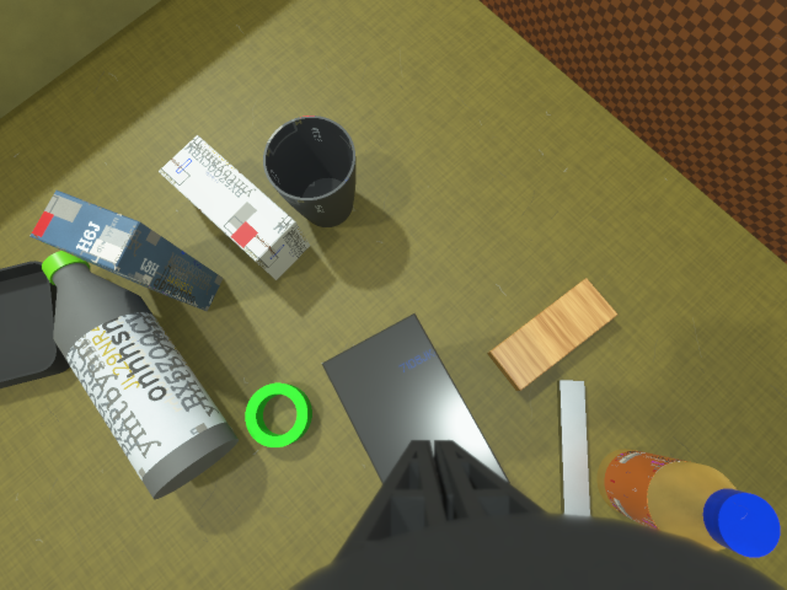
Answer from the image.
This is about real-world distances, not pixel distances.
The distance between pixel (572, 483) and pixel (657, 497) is 8.7 cm.
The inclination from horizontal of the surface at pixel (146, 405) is 13°.
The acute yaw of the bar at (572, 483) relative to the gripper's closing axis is 88°.
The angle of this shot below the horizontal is 77°.
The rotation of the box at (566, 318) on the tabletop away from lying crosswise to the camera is 36°.
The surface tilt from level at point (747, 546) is 0°.
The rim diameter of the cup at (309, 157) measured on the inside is 6.4 cm.
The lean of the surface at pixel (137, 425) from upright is 82°.
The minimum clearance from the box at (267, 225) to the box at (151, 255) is 2.9 cm.
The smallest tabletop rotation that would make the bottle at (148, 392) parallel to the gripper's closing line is 52°.
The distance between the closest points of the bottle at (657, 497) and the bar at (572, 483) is 0.9 cm.
